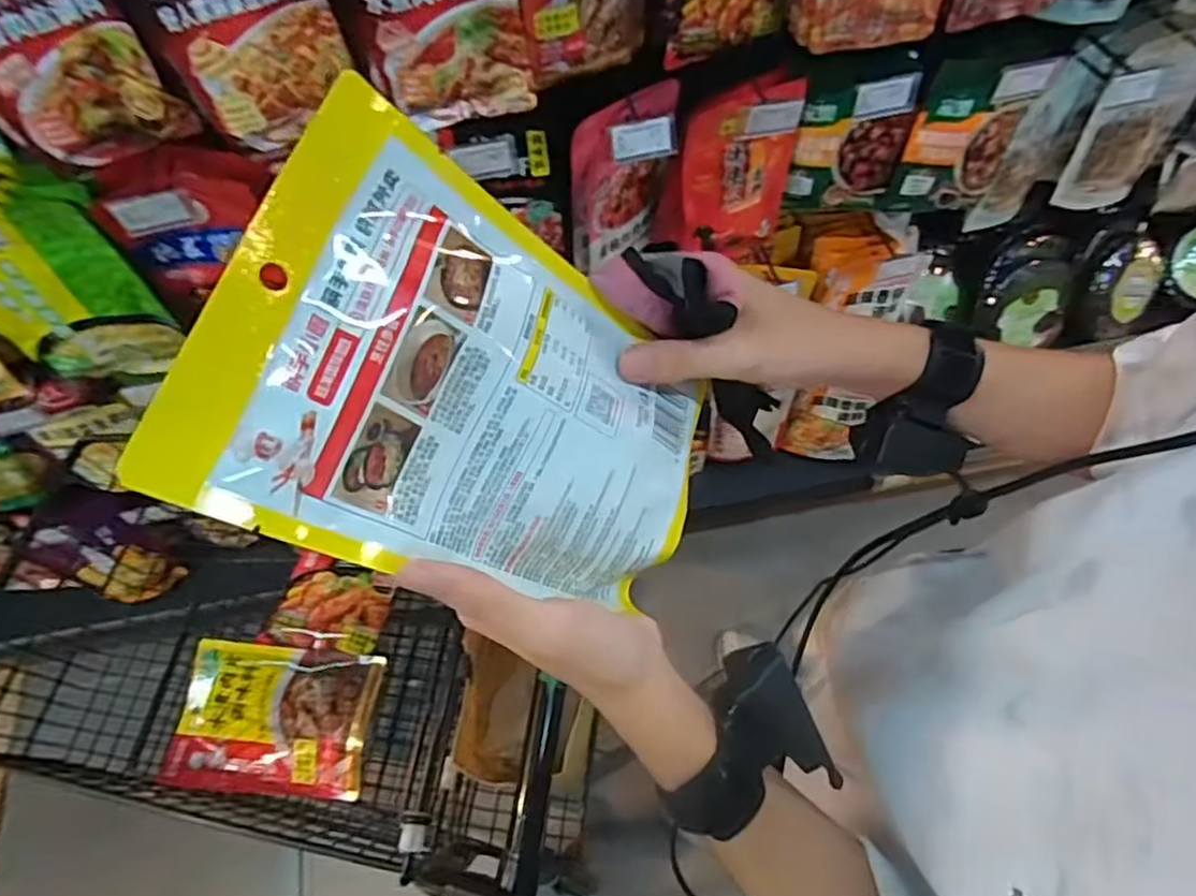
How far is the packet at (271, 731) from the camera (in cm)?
83.6
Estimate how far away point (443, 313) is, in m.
0.303
